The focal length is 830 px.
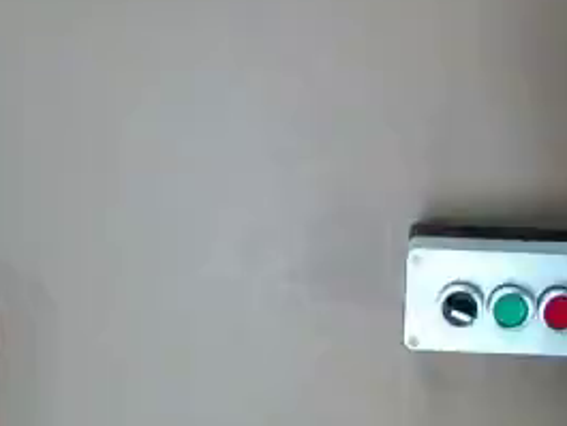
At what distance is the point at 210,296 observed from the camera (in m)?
0.644

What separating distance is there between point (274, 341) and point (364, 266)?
0.091 metres

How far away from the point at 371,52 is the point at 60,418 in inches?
14.80

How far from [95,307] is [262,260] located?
13.5cm

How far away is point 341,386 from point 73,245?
0.749 feet

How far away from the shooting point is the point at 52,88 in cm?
62.6

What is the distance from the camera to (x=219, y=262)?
637 mm

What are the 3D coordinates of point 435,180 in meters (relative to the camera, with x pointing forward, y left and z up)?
(0.596, -0.111, 0.023)

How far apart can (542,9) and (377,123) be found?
14.1cm

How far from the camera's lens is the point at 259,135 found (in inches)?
23.99

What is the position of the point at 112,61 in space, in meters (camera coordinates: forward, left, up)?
(0.614, 0.120, 0.109)

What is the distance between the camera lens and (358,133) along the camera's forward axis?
597 mm

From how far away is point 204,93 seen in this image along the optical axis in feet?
1.997

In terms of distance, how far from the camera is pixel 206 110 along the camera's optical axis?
2.006 ft

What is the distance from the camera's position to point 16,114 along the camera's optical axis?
63.5cm

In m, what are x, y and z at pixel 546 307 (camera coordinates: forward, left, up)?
(0.529, -0.173, -0.062)

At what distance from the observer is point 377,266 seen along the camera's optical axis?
2.026ft

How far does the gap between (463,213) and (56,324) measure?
32.2 cm
